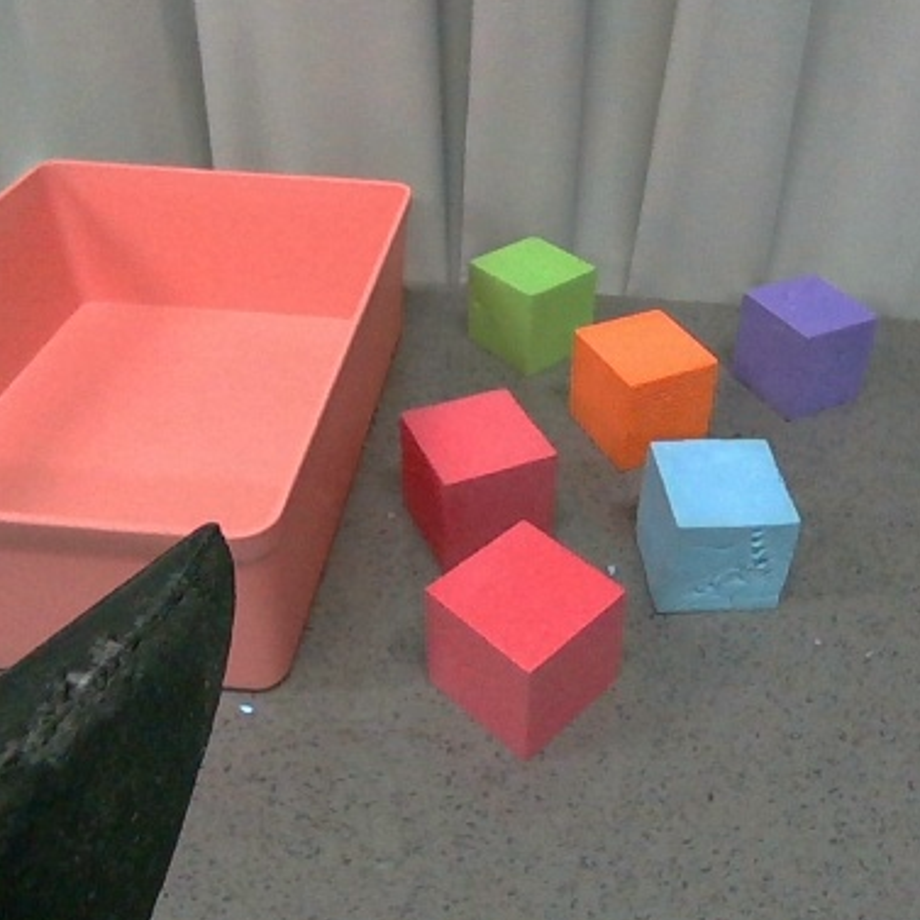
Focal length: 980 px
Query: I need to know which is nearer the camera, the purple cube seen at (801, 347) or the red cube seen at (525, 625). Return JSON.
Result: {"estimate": "red cube"}
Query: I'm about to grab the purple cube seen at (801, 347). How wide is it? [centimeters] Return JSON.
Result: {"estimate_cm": 7.9}
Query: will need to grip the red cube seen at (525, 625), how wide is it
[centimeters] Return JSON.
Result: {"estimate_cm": 8.0}
